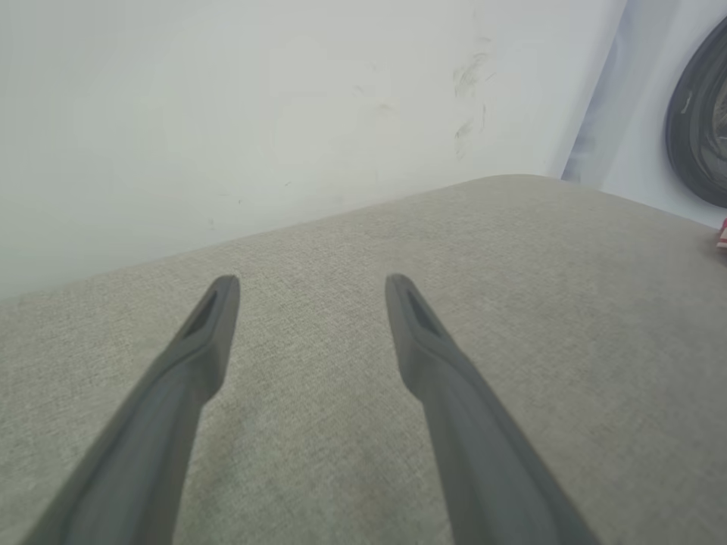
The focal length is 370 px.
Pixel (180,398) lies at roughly 64 mm from the camera.
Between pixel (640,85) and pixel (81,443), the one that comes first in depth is pixel (81,443).
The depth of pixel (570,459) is 151 mm.
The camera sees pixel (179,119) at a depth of 359 mm.
